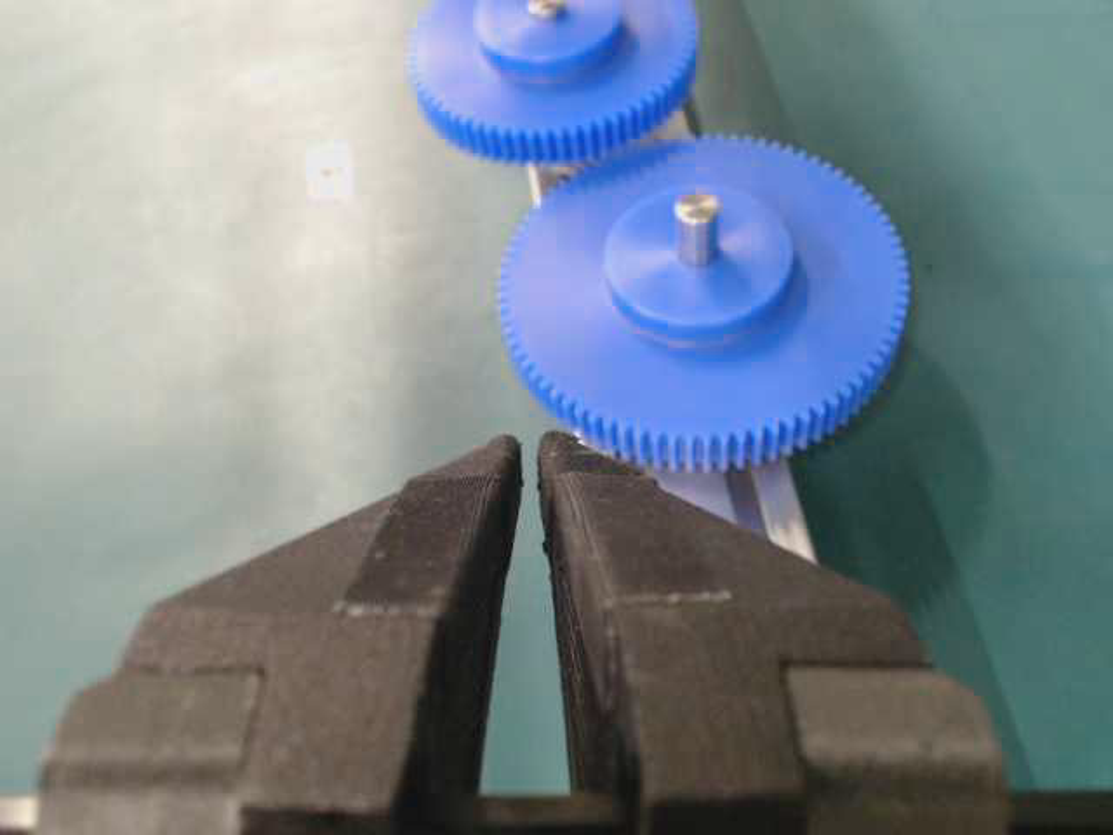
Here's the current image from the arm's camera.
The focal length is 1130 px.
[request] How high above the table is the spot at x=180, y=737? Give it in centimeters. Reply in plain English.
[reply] Relative to the table, the height of the spot at x=180, y=737 is 24.8 centimeters.
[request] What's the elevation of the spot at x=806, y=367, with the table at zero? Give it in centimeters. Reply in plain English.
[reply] The spot at x=806, y=367 is 5.1 centimeters above the table.
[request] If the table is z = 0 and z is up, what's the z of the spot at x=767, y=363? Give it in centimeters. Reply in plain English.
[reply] Relative to the table, the height of the spot at x=767, y=363 is 5.0 centimeters.
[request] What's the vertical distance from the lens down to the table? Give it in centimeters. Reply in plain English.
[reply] The camera is 30.4 centimeters above the table.
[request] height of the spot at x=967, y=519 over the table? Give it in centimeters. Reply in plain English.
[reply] Relative to the table, the height of the spot at x=967, y=519 is 0.0 centimeters.
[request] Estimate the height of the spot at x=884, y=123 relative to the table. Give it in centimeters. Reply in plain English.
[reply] Measured up from the table, the spot at x=884, y=123 is at 0.0 centimeters.
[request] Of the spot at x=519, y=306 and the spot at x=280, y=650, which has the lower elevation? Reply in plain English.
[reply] Of the spot at x=519, y=306 and the spot at x=280, y=650, the spot at x=519, y=306 is lower.
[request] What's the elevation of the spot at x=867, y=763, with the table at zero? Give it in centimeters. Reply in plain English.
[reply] Measured up from the table, the spot at x=867, y=763 is at 24.2 centimeters.
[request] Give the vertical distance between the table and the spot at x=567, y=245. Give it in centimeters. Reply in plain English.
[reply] The spot at x=567, y=245 is 5.1 centimeters above the table.
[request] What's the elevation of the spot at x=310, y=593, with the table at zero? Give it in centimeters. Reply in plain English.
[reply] Measured up from the table, the spot at x=310, y=593 is at 23.9 centimeters.
